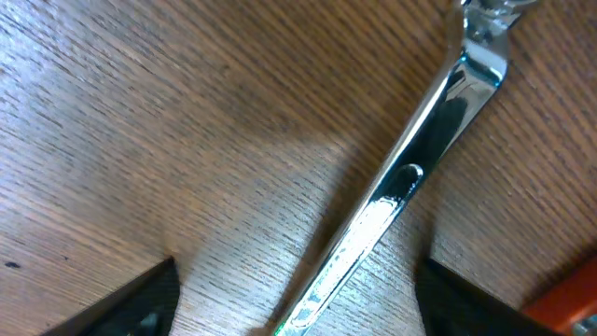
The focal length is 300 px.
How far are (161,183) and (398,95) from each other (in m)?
0.066

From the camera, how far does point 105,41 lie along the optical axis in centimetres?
6.6

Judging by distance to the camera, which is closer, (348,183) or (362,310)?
(348,183)

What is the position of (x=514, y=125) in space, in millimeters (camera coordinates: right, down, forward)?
(54, -11, 76)

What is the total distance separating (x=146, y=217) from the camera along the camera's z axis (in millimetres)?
88

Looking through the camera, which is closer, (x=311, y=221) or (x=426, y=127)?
(x=426, y=127)

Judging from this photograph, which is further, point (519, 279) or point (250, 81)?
point (519, 279)

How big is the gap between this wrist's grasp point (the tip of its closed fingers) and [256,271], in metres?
0.013

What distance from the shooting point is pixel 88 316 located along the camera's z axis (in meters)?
0.061

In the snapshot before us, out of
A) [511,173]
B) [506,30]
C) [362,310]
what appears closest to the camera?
[506,30]

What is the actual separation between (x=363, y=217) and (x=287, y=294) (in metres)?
0.046

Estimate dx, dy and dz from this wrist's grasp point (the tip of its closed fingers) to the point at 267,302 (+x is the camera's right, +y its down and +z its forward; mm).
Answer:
(-10, 13, 9)

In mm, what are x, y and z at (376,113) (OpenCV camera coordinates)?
(19, -13, 74)

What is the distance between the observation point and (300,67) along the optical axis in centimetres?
6.9

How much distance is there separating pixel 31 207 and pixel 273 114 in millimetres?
76

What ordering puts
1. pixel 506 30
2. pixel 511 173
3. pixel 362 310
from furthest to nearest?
pixel 362 310
pixel 511 173
pixel 506 30

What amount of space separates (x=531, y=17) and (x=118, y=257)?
0.415 ft

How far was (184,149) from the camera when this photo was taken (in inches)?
3.07

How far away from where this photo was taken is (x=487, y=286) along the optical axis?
0.102 metres

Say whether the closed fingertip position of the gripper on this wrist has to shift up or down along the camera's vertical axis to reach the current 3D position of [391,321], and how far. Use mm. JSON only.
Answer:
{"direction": "down", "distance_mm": 22}

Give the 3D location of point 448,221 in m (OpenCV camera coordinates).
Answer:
(0.044, 0.016, 0.089)

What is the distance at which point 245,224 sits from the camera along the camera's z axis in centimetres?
8.9

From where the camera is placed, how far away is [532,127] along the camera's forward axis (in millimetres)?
76

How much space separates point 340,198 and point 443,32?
47 millimetres

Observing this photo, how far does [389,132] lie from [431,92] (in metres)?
0.018

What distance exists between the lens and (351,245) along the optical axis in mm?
80

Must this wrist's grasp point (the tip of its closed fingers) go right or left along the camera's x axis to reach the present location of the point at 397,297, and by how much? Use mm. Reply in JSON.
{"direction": "right", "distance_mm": 35}
